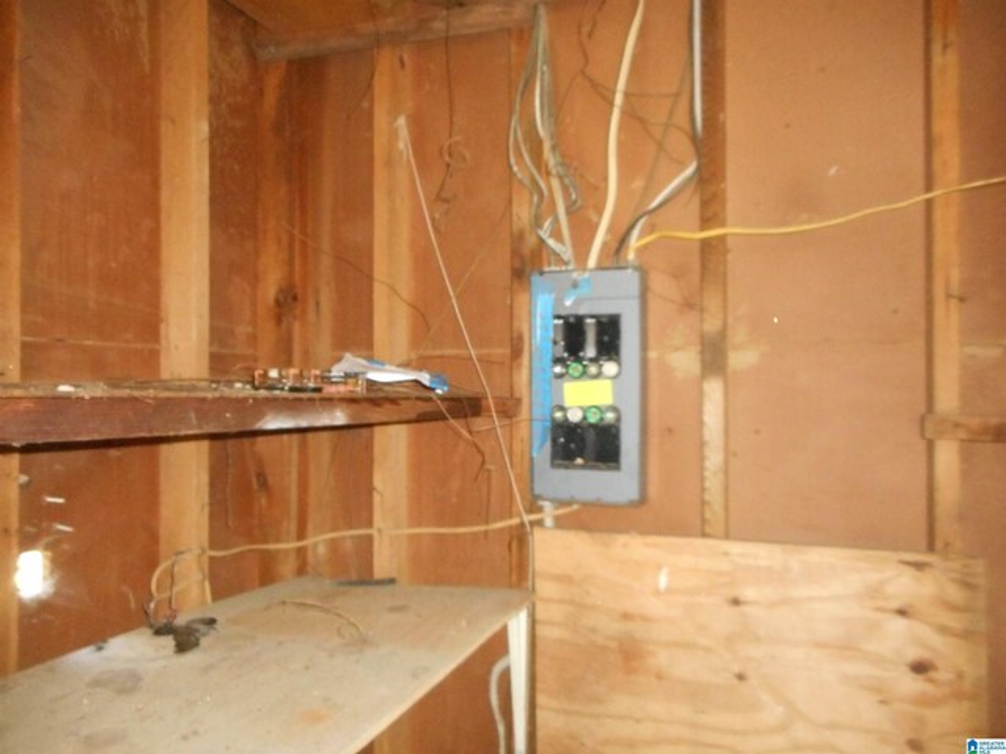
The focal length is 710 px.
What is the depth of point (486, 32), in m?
1.319
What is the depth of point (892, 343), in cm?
114.1
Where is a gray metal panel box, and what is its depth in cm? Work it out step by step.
Position in the image: (585, 387)
Edges: (585, 500), (591, 270)
Span in pixels = √((591 − 585)² + (500 − 270)²) = 230 px
Real span ≈ 39.8 cm
Depth = focal length × real span ÷ span in pixels = 710 × 39.8 ÷ 230 = 122.9 cm
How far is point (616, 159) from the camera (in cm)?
126.5
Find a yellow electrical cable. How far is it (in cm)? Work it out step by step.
Position in the image: (818, 223)
Edges: (632, 248), (1003, 183)
Span in pixels = √((1003 − 632)² + (248 − 183)²) = 377 px
Real span ≈ 63.9 cm
Depth = focal length × real span ÷ span in pixels = 710 × 63.9 ÷ 377 = 120.3 cm
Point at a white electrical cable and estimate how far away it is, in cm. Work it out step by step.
Position in the image: (464, 332)
Edges: (398, 118), (530, 580)
Span in pixels = √((530 − 398)² + (580 − 118)²) = 480 px
Real span ≈ 92.4 cm
Depth = focal length × real span ÷ span in pixels = 710 × 92.4 ÷ 480 = 136.7 cm
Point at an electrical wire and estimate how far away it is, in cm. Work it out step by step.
Position in the image: (326, 538)
Edges: (153, 575), (577, 506)
Span in pixels = √((577 − 153)² + (575 − 506)²) = 430 px
Real span ≈ 81.6 cm
Depth = focal length × real span ÷ span in pixels = 710 × 81.6 ÷ 430 = 134.7 cm
